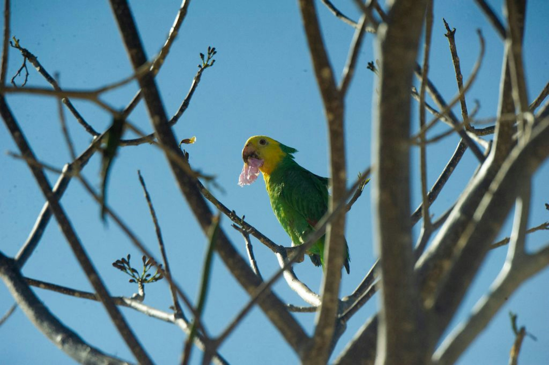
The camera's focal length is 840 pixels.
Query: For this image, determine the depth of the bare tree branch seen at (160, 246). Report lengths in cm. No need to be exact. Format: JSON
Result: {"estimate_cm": 189}
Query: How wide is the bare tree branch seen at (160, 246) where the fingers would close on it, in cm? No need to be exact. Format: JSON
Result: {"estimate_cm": 1}
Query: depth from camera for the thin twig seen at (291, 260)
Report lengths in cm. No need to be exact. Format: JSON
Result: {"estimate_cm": 154}
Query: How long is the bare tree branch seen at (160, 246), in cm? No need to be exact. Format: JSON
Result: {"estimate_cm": 34}
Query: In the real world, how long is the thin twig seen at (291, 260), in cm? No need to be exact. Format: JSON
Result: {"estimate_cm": 41}
